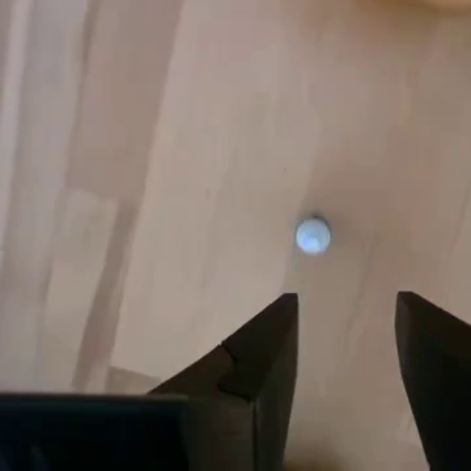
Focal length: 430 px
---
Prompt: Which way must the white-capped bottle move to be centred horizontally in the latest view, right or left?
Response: left

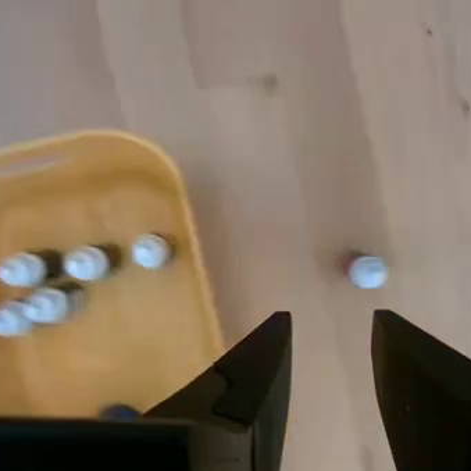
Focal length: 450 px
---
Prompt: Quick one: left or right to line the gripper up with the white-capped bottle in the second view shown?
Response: left

